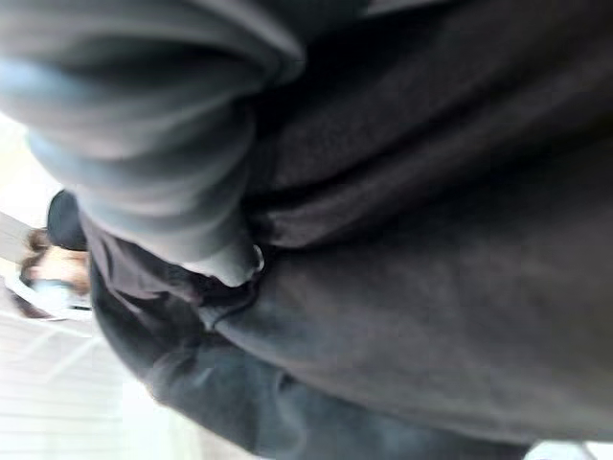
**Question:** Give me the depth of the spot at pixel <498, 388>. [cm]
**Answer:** 7.8 cm

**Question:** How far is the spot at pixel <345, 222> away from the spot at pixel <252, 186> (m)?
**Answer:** 0.027 m

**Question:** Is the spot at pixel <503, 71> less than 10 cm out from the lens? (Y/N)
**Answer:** Y

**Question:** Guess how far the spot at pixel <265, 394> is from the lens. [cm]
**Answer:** 11.2 cm

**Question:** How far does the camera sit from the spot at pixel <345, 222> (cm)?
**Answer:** 8.2 cm

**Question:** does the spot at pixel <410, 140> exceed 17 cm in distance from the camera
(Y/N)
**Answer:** N

